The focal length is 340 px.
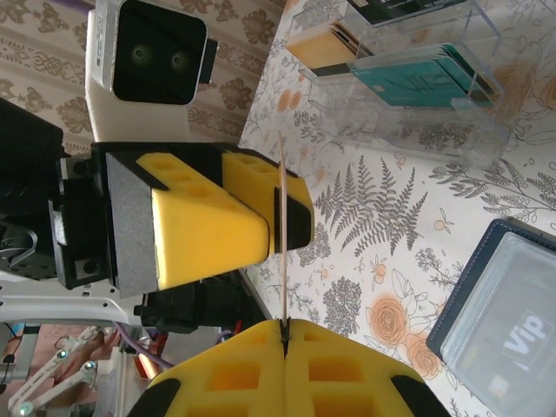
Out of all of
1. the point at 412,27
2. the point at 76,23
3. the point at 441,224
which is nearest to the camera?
the point at 412,27

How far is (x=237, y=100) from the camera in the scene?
730mm

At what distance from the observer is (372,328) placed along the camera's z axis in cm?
29.6

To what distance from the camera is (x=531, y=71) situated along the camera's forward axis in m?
0.223

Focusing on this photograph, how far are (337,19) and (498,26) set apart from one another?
0.119 m

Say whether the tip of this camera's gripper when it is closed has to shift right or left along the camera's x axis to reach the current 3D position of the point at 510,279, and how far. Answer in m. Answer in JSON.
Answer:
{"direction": "right", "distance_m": 0.135}

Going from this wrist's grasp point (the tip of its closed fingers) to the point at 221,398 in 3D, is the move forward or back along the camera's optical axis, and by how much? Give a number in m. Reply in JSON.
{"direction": "back", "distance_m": 0.035}

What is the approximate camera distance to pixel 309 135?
45.8cm

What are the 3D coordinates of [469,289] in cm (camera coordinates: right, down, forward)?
(12.5, 5.4, 22.2)

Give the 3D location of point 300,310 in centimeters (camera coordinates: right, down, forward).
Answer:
(2.3, 11.8, 39.3)

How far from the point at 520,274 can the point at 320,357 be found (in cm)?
18.1

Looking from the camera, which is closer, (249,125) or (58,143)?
(58,143)

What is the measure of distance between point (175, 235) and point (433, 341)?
0.695 feet

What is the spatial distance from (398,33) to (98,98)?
209 millimetres

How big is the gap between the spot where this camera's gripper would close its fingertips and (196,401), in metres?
0.040

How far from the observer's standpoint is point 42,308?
385 millimetres

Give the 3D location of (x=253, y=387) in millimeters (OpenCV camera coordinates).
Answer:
(-5, 36, 67)

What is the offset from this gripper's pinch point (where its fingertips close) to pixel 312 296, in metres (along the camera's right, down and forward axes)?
(0.034, 0.063, 0.285)

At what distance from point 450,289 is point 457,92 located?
13.6cm

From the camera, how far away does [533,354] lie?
0.182m

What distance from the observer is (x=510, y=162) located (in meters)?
0.224

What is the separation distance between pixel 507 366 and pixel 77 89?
0.717m

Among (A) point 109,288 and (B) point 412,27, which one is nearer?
(B) point 412,27

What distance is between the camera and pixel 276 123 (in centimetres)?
55.6

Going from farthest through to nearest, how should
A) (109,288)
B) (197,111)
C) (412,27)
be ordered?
1. (197,111)
2. (109,288)
3. (412,27)

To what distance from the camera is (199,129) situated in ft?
2.363

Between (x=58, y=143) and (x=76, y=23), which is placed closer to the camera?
(x=58, y=143)
